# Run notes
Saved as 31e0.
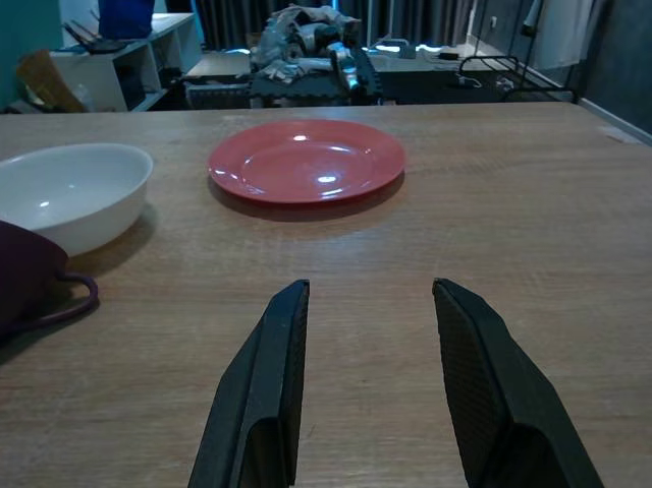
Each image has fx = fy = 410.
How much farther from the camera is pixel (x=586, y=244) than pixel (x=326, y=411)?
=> approx. 0.112 m
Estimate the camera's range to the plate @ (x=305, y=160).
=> approx. 0.443 m
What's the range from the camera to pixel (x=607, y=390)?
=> approx. 0.215 m
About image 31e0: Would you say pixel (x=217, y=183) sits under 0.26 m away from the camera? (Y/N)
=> N
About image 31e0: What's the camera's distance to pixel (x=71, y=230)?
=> approx. 0.273 m
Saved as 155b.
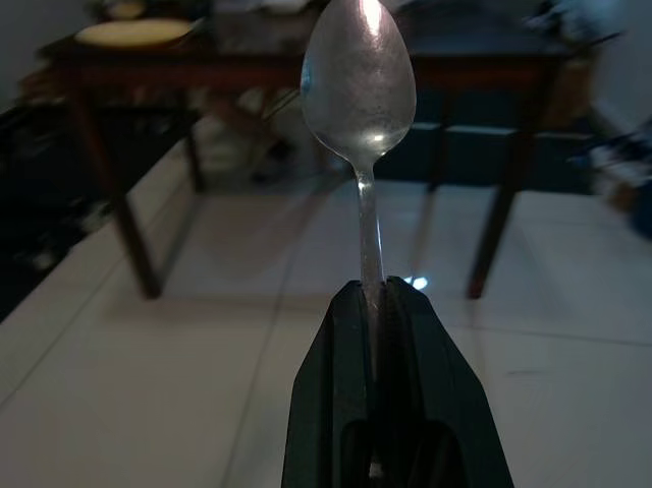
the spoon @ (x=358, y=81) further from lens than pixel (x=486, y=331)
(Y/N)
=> N
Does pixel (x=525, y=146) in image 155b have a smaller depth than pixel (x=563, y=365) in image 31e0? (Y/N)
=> N
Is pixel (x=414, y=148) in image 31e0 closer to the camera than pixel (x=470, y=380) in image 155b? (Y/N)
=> N
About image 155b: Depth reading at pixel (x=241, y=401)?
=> approx. 0.919 m
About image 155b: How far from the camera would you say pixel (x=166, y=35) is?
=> approx. 0.825 m
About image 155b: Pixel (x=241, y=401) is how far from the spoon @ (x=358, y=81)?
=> approx. 0.914 m
